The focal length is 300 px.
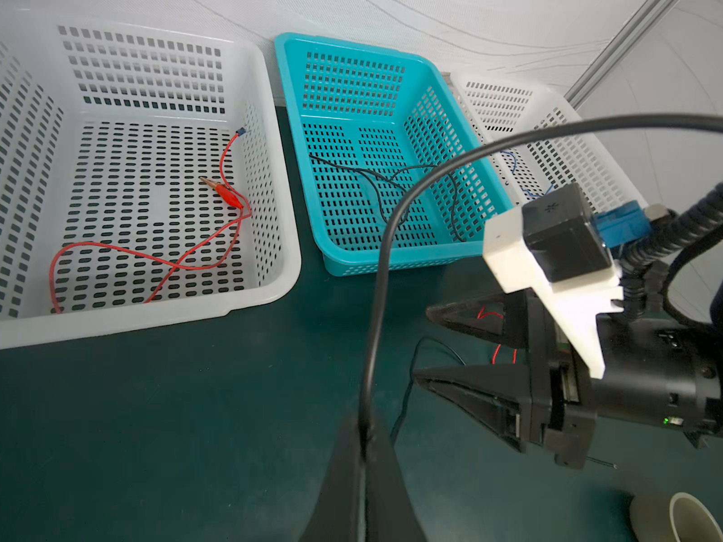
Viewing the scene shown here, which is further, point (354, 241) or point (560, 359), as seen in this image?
point (354, 241)

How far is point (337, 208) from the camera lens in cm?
43.4

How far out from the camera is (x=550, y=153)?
0.599 meters

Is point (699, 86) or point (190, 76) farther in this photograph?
point (699, 86)

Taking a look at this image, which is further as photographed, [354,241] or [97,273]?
[354,241]

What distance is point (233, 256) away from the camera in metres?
0.357

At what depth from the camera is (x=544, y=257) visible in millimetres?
135

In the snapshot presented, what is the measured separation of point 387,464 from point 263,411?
0.267 metres

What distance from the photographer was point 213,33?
1.325 feet

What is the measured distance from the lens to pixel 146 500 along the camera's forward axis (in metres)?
0.249

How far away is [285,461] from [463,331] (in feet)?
0.652

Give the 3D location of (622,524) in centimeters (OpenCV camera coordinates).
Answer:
(29.4, 26.6, 35.6)

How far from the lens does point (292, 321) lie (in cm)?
34.7

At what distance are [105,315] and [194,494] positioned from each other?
16.0 centimetres

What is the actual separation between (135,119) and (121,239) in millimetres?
178

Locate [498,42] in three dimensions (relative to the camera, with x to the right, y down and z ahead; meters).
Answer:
(0.243, -0.381, 0.531)

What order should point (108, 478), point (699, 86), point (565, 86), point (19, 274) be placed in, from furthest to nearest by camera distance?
1. point (565, 86)
2. point (699, 86)
3. point (19, 274)
4. point (108, 478)

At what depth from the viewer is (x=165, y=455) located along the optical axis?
265 millimetres

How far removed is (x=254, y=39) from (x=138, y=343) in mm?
401

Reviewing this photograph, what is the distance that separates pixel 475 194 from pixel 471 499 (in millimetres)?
339

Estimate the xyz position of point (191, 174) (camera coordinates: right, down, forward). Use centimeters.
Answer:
(-21.9, -11.6, 38.5)

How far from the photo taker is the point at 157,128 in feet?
1.315

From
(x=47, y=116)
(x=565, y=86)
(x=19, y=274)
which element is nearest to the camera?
(x=19, y=274)
